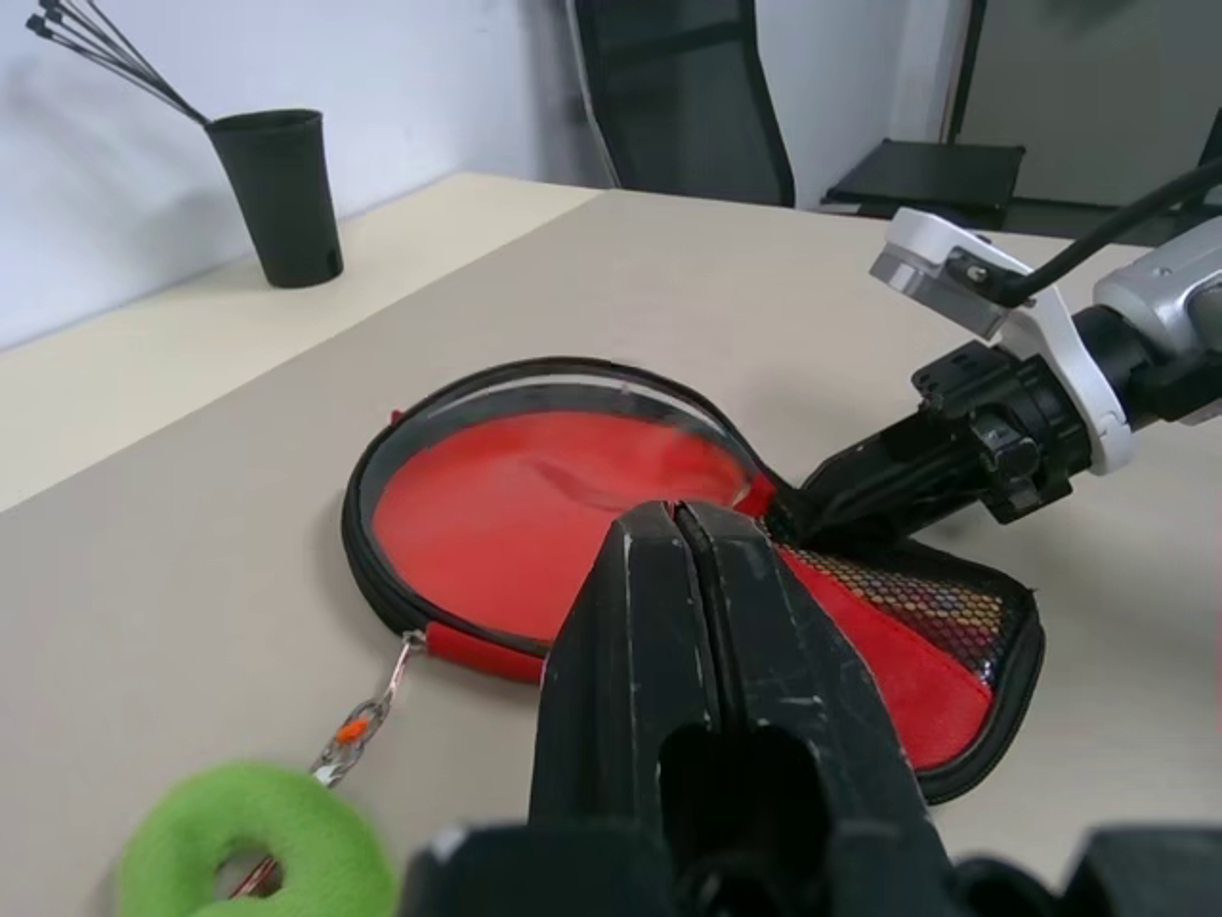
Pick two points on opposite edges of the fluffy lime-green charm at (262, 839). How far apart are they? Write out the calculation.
Physical size ≈ 7.0 cm
Edges: (130, 839), (377, 839)
Size in the image = 377 - 130 = 247 px
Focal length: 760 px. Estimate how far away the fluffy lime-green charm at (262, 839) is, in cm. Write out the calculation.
Depth = focal length × physical size / size in the image = 760 × 7.0 / 247 = 21.5 cm
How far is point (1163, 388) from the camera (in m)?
0.249
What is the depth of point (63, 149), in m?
0.531
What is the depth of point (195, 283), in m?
0.637
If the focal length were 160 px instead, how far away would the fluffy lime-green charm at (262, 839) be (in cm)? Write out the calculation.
Depth = focal length × physical size / size in the image = 160 × 7.0 / 247 = 4.5 cm
